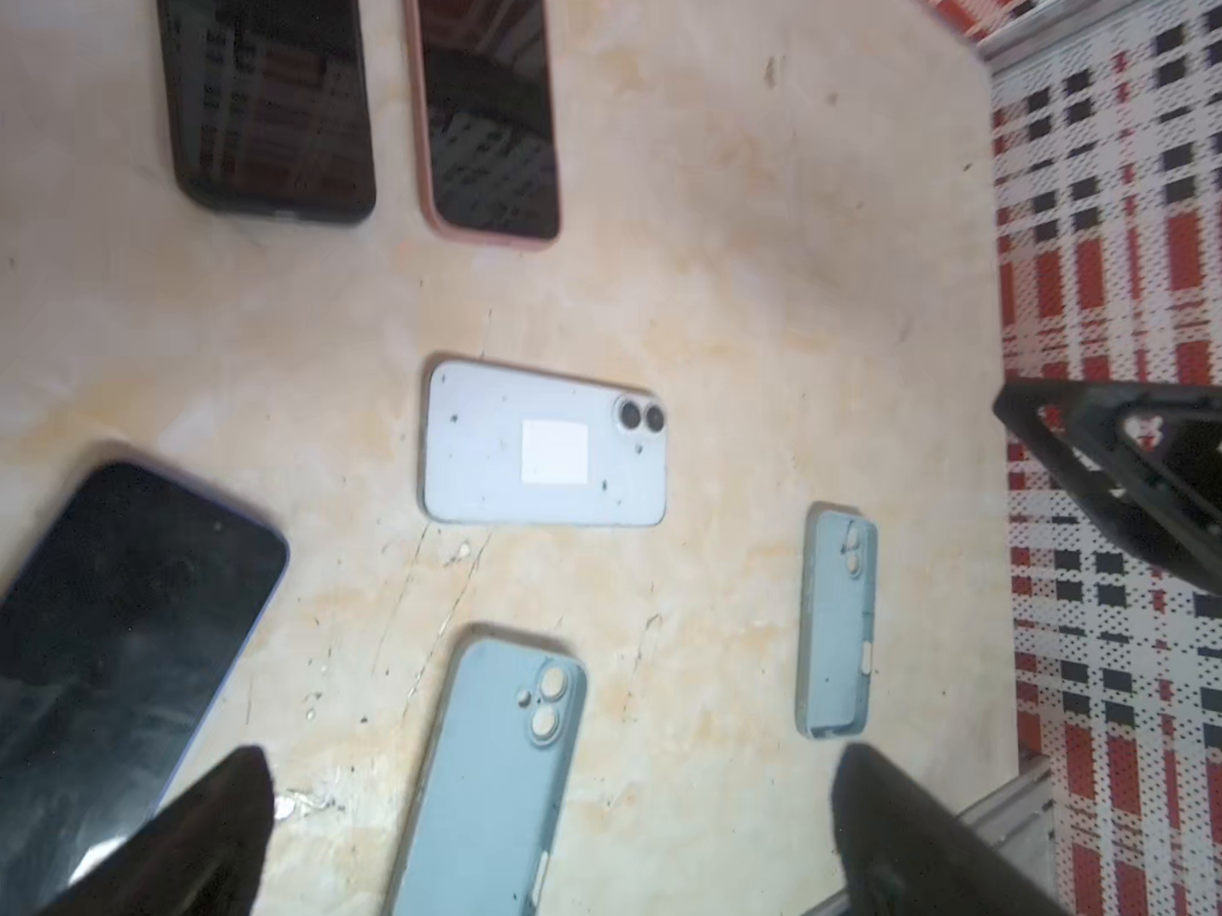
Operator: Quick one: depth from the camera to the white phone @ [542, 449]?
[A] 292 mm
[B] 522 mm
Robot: A
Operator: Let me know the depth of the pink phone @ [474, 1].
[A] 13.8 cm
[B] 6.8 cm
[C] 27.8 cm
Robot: C
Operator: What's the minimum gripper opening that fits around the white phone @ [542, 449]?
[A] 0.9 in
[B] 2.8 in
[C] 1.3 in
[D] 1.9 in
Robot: B
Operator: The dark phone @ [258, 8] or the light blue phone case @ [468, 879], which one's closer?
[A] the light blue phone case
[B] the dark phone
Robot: B
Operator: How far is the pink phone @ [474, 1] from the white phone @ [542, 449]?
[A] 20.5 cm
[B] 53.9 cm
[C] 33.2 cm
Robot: A
